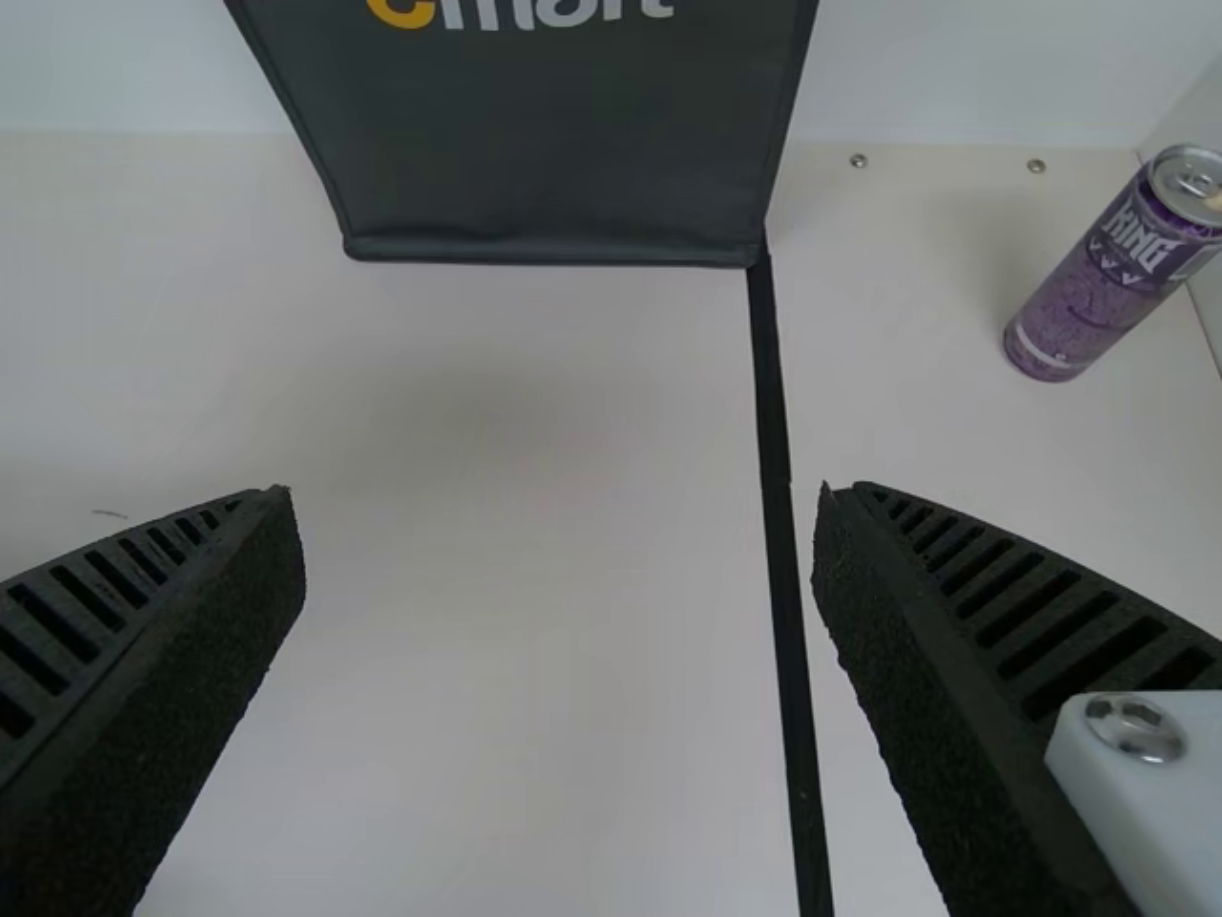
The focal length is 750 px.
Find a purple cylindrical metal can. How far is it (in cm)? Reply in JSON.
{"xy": [1156, 234], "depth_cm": 37.7}
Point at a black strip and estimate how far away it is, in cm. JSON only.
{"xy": [766, 344], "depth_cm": 51.1}
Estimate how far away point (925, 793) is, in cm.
7.8
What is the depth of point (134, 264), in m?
0.53
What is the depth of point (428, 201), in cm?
49.0
